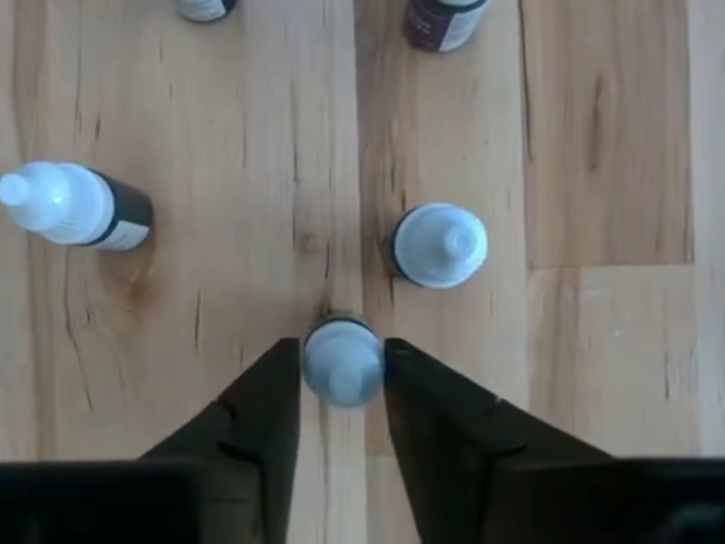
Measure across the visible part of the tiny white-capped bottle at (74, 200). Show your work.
Real span ≈ 1.7 cm
Opposite edges: (70, 243), (79, 165)
Apparent span = √((79 − 70)² + (243 − 165)²) = 79 px
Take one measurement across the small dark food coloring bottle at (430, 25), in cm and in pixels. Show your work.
Real span ≈ 1.8 cm
Opposite edges: (404, 25), (478, 25)
Apparent span = 478 − 404 = 74 px
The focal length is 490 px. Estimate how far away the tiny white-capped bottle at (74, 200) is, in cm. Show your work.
Depth = focal length × real span / apparent span = 490 × 1.7 / 79 = 10.5 cm
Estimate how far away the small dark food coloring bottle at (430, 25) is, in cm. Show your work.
Depth = focal length × real span / apparent span = 490 × 1.8 / 74 = 11.9 cm
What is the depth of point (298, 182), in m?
0.135
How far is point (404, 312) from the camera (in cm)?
13.3
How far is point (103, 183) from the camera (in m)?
0.111
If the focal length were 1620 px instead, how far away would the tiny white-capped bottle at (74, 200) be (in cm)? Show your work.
Depth = focal length × real span / apparent span = 1620 × 1.7 / 79 = 34.9 cm
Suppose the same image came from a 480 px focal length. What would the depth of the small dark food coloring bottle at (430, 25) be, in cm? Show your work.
Depth = focal length × real span / apparent span = 480 × 1.8 / 74 = 11.7 cm
